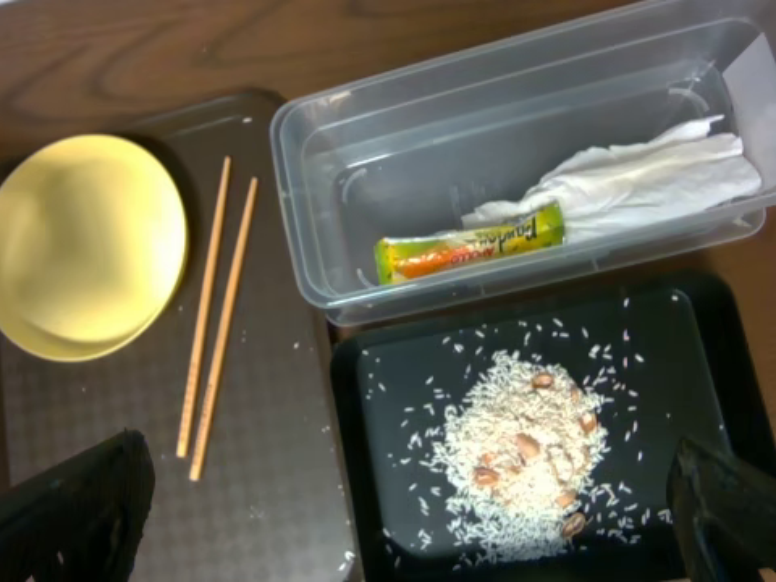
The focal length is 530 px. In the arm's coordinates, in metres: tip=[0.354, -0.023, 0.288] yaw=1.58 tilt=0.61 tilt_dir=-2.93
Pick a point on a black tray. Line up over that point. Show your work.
Black tray: at (692, 380)
Spot straight below the gripper: (458, 403)
Gap right in the picture ≈ 0.161 m
Gap up in the picture ≈ 0.018 m
Picture right, in the arm's axes = (cos(yaw), sin(yaw)) = (cos(1.58), sin(1.58)) = (-0.009, 1.000)
Picture up, in the arm's axes = (-sin(yaw), cos(yaw)) = (-1.000, -0.009)
Move = gap right * picture right + gap up * picture up = 0.161 * (-0.009, 1.000) + 0.018 * (-1.000, -0.009) = (-0.019, 0.161) m
Target = tip + move = (0.354, -0.023) + (-0.019, 0.161) = (0.335, 0.138) m
Distance to move = sqrt((-0.019)^2 + 0.161^2) = 0.162 m
Lined up to begin with (within 0.02 m)? 0.162 >= 0.02, so no
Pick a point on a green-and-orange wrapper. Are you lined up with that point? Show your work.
Green-and-orange wrapper: at (409, 257)
Spot straight below the gripper: (458, 403)
Gap right in the picture ≈ -0.032 m
Gap up in the picture ≈ 0.101 m
Picture right, in the arm's axes = (cos(yaw), sin(yaw)) = (cos(1.58), sin(1.58)) = (-0.009, 1.000)
Picture up, in the arm's axes = (-sin(yaw), cos(yaw)) = (-1.000, -0.009)
Move = gap right * picture right + gap up * picture up = -0.032 * (-0.009, 1.000) + 0.101 * (-1.000, -0.009) = (-0.101, -0.033) m
Target = tip + move = (0.354, -0.023) + (-0.101, -0.033) = (0.253, -0.056) m
Distance to move = sqrt((-0.101)^2 + (-0.033)^2) = 0.106 m
Lined up (within 0.02 m)? 0.106 >= 0.02, so no
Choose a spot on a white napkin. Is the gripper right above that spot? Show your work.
White napkin: at (624, 186)
Spot straight below the gripper: (458, 403)
Gap right in the picture ≈ 0.117 m
Gap up in the picture ≈ 0.150 m
Picture right, in the arm's axes = (cos(yaw), sin(yaw)) = (cos(1.58), sin(1.58)) = (-0.009, 1.000)
Picture up, in the arm's axes = (-sin(yaw), cos(yaw)) = (-1.000, -0.009)
Move = gap right * picture right + gap up * picture up = 0.117 * (-0.009, 1.000) + 0.150 * (-1.000, -0.009) = (-0.151, 0.116) m
Target = tip + move = (0.354, -0.023) + (-0.151, 0.116) = (0.203, 0.093) m
Distance to move = sqrt((-0.151)^2 + 0.116^2) = 0.190 m
Lined up (within 0.02 m)? 0.190 >= 0.02, so no
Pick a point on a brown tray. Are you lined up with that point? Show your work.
Brown tray: at (251, 524)
Spot straight below the gripper: (458, 403)
Gap right in the picture ≈ -0.154 m
Gap up in the picture ≈ -0.092 m
Picture right, in the arm's axes = (cos(yaw), sin(yaw)) = (cos(1.58), sin(1.58)) = (-0.009, 1.000)
Picture up, in the arm's axes = (-sin(yaw), cos(yaw)) = (-1.000, -0.009)
Move = gap right * picture right + gap up * picture up = -0.154 * (-0.009, 1.000) + (-0.092) * (-1.000, -0.009) = (0.093, -0.153) m
Target = tip + move = (0.354, -0.023) + (0.093, -0.153) = (0.447, -0.176) m
Distance to move = sqrt(0.093^2 + (-0.153)^2) = 0.179 m
Lined up (within 0.02 m)? 0.179 >= 0.02, so no
